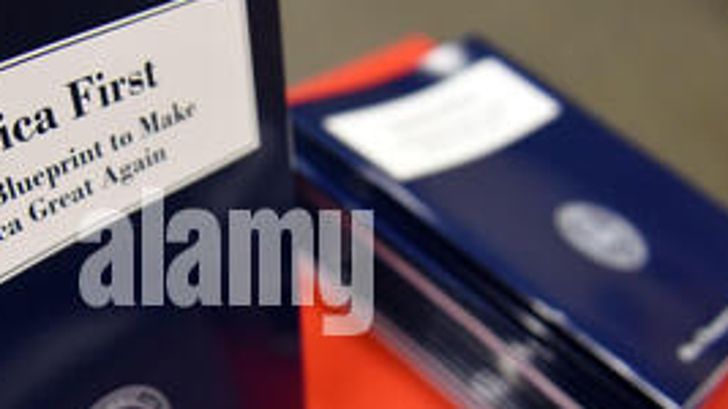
the glossy blue cover near <568, 279> z-depth: 36.9 centimeters
the pile of documents near <538, 263> z-depth: 37.3 centimeters
the spot at <47, 271> z-depth: 28.3 centimeters
